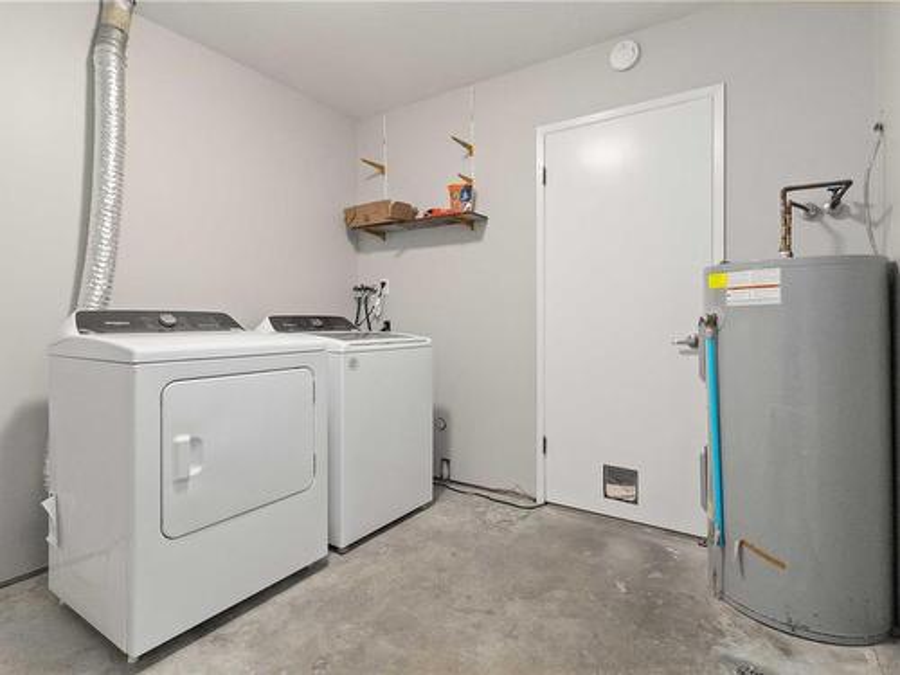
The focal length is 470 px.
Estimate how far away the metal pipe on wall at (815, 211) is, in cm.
180.0
